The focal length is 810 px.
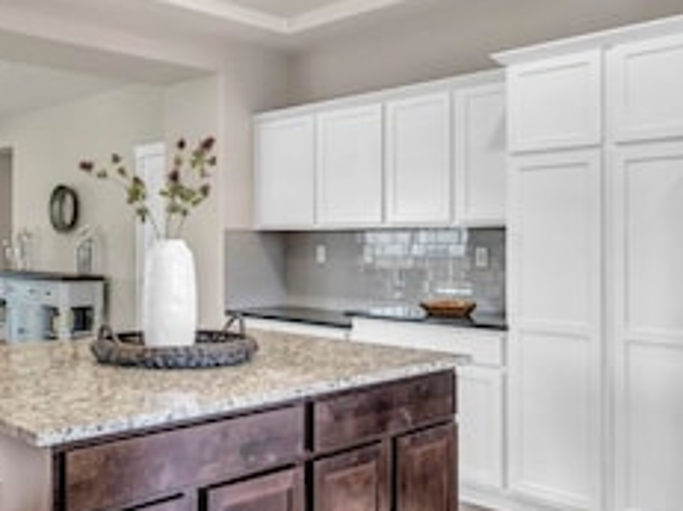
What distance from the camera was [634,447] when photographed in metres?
3.54

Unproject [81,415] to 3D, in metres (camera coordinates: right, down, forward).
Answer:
(-0.57, 0.35, 1.70)

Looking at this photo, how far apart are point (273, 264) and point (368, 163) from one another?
1.17 metres

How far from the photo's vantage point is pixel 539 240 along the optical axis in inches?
150

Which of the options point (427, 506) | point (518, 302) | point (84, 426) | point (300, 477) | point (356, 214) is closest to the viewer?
point (84, 426)

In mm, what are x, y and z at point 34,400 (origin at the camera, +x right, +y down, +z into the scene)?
(-733, 342, 1826)

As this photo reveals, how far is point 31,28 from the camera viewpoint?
4068 mm

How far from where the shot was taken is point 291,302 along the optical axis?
5.61 m

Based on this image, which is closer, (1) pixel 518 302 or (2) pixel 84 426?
(2) pixel 84 426

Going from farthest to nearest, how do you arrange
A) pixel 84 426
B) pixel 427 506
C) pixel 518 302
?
1. pixel 518 302
2. pixel 427 506
3. pixel 84 426

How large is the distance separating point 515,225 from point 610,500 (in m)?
1.23

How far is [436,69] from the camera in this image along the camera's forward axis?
4.85 m

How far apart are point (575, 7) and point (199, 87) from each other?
232 cm

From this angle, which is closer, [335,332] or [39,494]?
[39,494]

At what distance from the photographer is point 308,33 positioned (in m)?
5.03

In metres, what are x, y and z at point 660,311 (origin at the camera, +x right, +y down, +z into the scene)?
(1.23, 0.22, 3.45)

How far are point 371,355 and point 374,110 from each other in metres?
2.28

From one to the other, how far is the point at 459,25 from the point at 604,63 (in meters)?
1.33

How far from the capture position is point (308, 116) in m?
5.03

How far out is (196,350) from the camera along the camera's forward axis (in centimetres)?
237

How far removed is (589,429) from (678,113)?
1348mm

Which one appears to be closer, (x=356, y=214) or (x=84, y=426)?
(x=84, y=426)

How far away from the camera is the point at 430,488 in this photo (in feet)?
8.94
